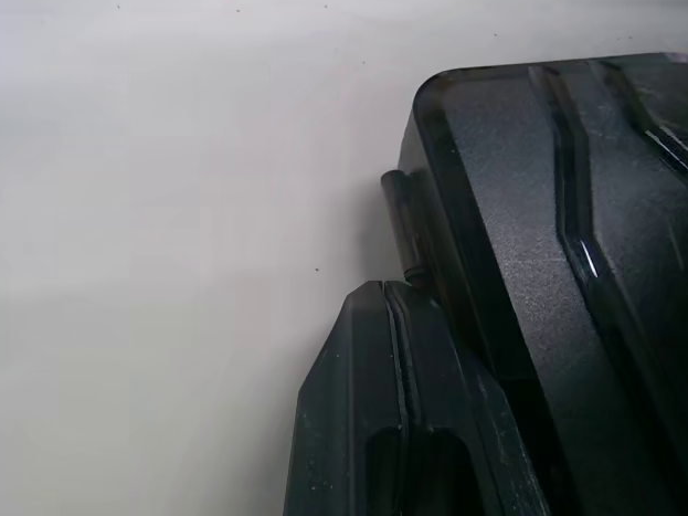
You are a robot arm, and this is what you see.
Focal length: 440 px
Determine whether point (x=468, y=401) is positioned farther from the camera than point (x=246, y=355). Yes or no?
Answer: No.
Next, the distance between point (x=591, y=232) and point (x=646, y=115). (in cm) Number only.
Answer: 3.7
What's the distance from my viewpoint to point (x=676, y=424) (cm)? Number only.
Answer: 6.3
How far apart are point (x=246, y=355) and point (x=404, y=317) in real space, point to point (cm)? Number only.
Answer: 3.5
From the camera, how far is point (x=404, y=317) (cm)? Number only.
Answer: 7.8
